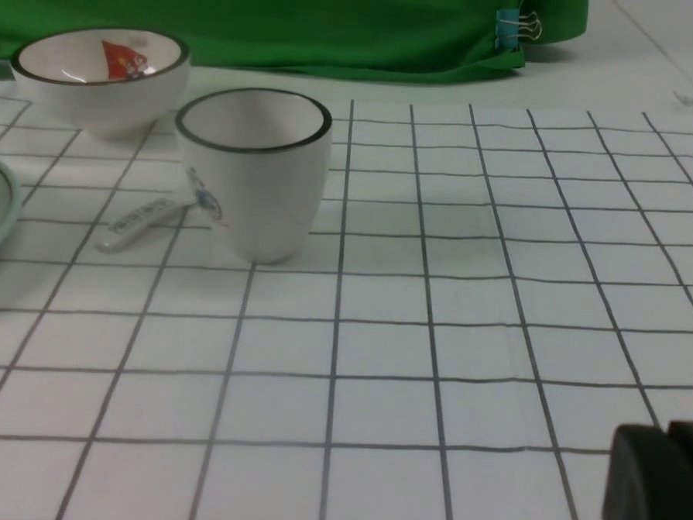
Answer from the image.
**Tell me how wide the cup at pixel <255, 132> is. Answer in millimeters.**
Somewhere near 69 millimeters.

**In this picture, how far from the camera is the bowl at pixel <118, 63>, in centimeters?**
52.4 centimeters or so.

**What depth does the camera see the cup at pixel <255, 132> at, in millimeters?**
397 millimeters from the camera.

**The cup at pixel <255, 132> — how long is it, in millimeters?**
About 97 millimeters.

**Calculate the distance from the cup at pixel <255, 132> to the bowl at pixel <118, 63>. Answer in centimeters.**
About 19.9 centimeters apart.

